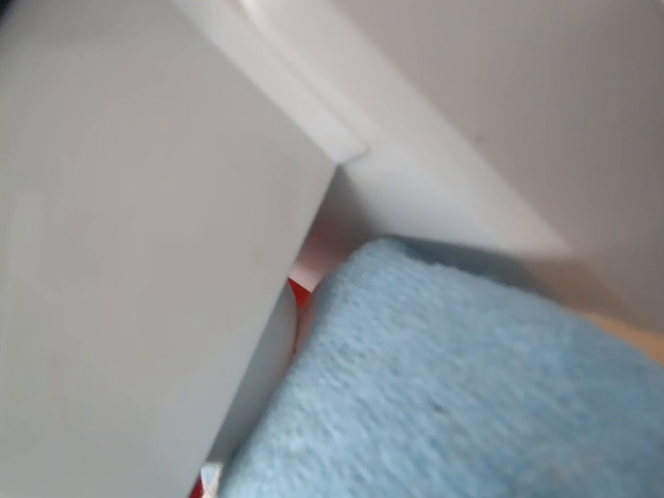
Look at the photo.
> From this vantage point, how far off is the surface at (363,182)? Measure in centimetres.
Roughly 7.1 cm.
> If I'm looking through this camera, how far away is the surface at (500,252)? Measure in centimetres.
It's about 7.4 cm away.
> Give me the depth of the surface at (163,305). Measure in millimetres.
The surface at (163,305) sits about 56 mm away.
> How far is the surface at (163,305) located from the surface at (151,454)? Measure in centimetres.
Around 2.4 cm, point to point.
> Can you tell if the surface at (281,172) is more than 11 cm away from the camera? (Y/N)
N
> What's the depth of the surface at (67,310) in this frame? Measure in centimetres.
That's 5.0 cm.
